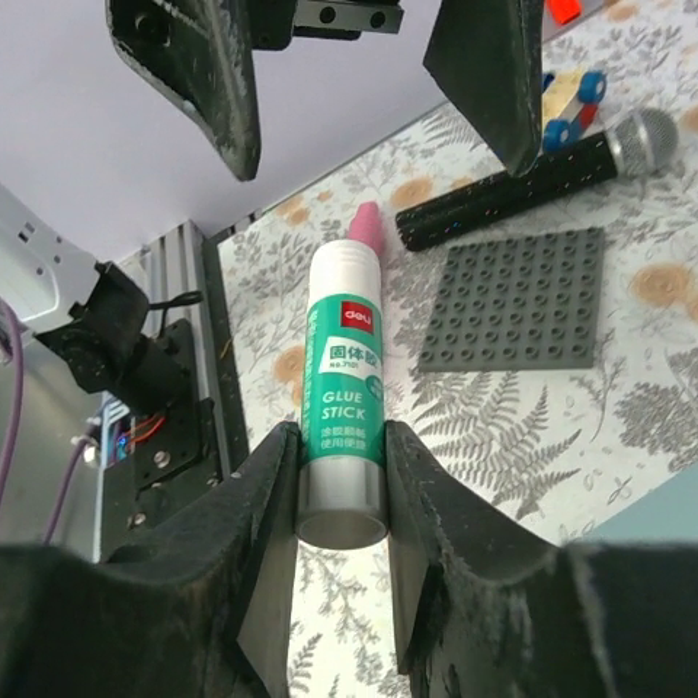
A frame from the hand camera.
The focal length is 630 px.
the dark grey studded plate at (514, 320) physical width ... 12.5 cm
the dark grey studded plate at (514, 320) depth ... 46.4 cm
